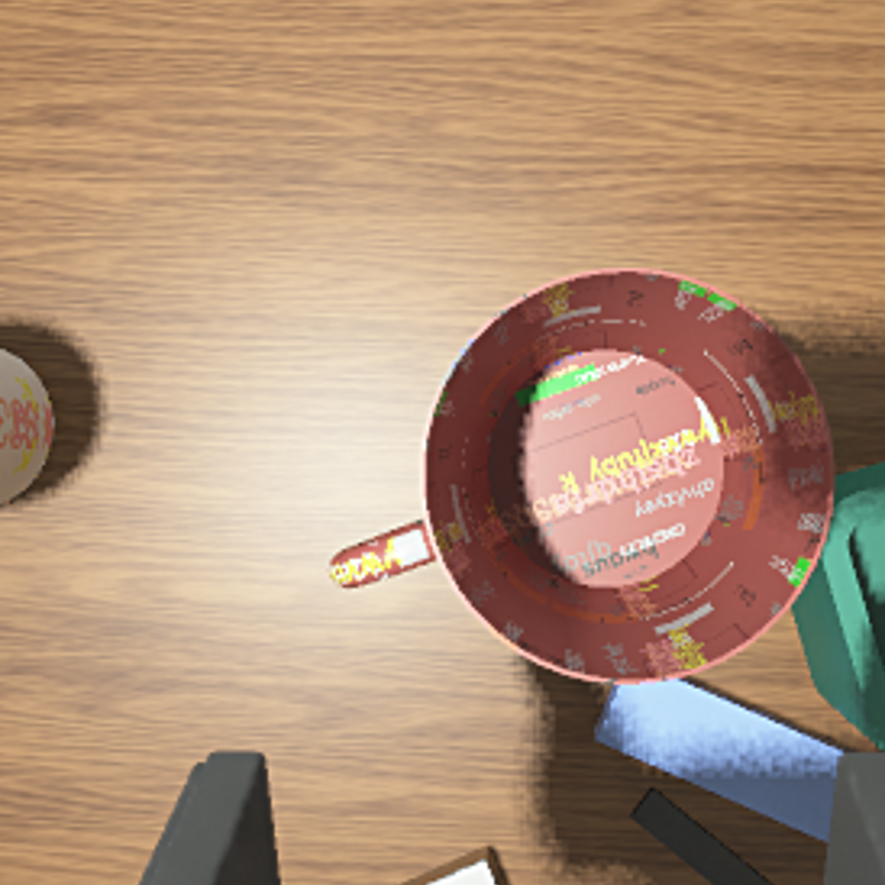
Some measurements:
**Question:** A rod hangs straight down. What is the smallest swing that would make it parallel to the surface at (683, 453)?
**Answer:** 90 deg

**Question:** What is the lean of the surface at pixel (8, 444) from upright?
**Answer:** 0 deg

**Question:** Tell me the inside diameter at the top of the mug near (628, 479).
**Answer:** 0.09 metres

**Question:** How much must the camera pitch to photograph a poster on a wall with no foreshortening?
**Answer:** 84 deg

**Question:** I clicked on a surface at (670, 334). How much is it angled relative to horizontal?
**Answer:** 84 deg

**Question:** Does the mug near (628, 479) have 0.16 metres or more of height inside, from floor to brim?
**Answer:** No

